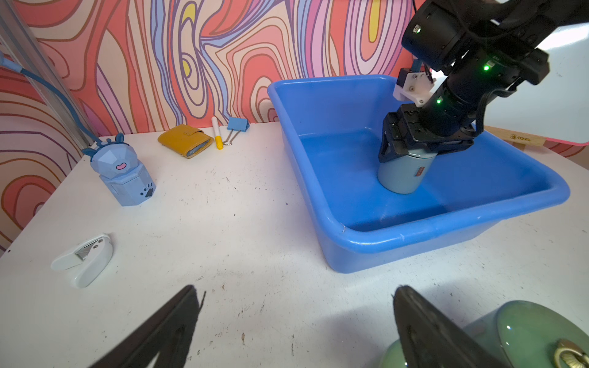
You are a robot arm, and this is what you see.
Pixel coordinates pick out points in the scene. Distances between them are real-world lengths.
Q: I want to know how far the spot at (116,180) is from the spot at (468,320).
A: 52.0 cm
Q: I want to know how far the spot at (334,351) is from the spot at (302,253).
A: 11.4 cm
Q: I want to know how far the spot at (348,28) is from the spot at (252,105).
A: 30.6 cm
